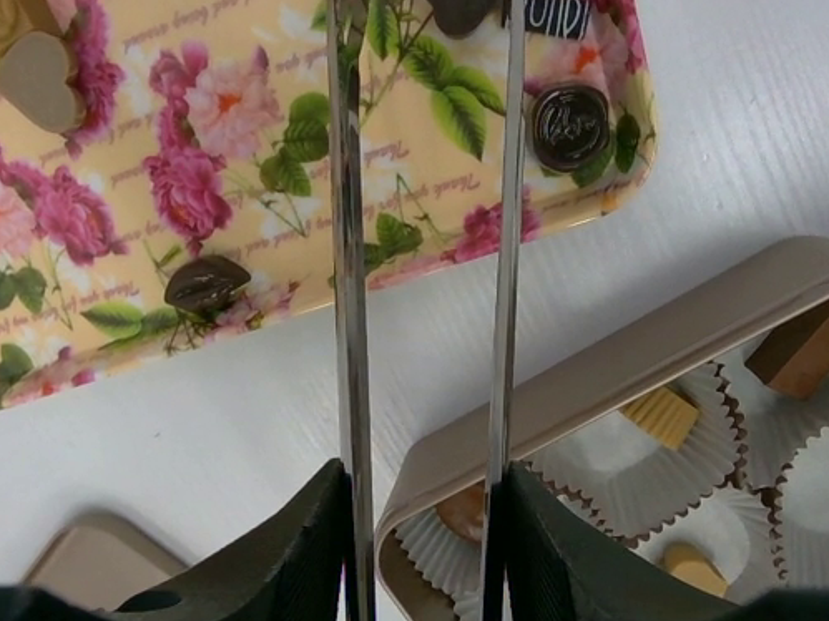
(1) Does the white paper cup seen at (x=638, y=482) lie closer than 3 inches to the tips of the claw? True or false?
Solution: False
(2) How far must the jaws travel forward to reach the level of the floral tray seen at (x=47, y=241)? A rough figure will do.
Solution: 5 inches
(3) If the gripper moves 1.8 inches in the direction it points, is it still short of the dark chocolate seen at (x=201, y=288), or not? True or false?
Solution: True
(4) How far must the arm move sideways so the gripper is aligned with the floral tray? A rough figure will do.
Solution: Left 6 inches
